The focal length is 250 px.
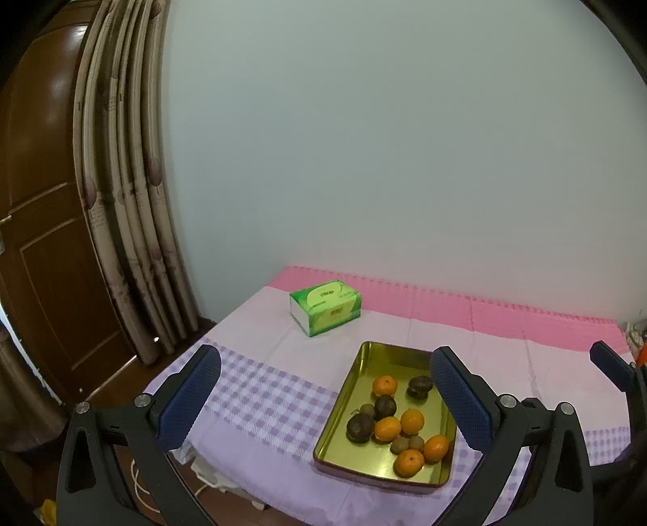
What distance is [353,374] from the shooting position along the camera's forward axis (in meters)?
0.423

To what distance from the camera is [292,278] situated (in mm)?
824

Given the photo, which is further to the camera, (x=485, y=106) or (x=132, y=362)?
(x=132, y=362)

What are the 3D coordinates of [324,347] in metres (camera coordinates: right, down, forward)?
(0.002, 0.161, 0.530)

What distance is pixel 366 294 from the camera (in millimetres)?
715

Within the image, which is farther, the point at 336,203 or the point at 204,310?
the point at 204,310

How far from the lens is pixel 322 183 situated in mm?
730

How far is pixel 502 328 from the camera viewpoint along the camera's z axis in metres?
0.523

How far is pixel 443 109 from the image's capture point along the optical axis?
0.470m

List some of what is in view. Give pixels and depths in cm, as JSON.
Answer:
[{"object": "tray", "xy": [344, 409], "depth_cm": 38.3}]

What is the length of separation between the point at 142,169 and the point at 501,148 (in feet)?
4.651

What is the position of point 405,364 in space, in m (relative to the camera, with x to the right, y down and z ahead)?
(0.164, 0.180, 0.457)

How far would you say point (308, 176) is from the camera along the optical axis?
0.742m

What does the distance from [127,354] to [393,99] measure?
5.588ft

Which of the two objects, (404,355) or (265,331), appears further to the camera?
(265,331)

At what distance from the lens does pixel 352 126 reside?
606 mm

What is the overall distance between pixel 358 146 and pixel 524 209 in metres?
0.484

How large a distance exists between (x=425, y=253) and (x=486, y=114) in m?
0.430
